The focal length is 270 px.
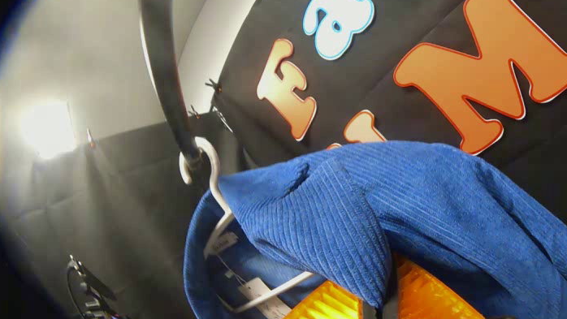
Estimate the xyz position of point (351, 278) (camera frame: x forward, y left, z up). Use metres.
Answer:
(0.106, -0.026, -0.062)

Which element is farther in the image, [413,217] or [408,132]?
[408,132]

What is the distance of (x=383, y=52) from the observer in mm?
562

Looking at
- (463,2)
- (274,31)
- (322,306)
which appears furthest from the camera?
(274,31)

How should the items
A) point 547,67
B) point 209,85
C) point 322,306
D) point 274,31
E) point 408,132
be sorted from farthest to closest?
point 209,85, point 274,31, point 408,132, point 547,67, point 322,306

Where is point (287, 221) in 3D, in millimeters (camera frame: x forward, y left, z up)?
(138, -1, -37)

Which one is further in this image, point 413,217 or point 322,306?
point 413,217

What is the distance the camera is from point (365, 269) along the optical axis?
4.19 inches

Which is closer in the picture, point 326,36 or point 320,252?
point 320,252

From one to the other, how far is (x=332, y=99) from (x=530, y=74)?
529mm

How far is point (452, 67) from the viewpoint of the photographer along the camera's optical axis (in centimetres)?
44.7

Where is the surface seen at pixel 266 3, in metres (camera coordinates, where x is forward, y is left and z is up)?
(0.833, 0.117, 0.649)

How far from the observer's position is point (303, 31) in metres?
0.736

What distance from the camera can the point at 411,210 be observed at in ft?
0.408

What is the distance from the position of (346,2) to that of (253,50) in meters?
0.449

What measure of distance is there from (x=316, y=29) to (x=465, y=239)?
2.510ft

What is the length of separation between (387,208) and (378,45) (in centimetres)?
58.5

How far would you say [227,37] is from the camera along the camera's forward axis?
1086 millimetres

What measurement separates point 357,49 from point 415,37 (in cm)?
16.8

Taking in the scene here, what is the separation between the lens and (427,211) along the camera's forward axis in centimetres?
12.0

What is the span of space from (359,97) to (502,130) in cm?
38.0

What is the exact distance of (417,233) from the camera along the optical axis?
12.4 centimetres

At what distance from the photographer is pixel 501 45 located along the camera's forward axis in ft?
1.138
